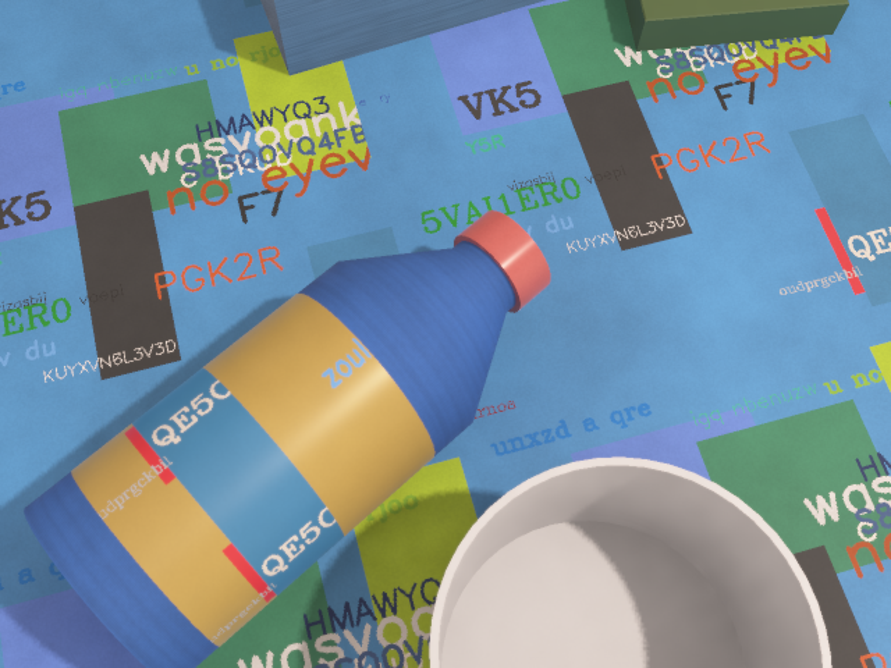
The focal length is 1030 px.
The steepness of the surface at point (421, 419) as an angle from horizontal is 55 degrees.
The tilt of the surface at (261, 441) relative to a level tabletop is 11 degrees.
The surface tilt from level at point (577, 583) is 0 degrees.
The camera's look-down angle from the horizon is 67 degrees.
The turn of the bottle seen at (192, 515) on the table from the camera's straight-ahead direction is 46 degrees.
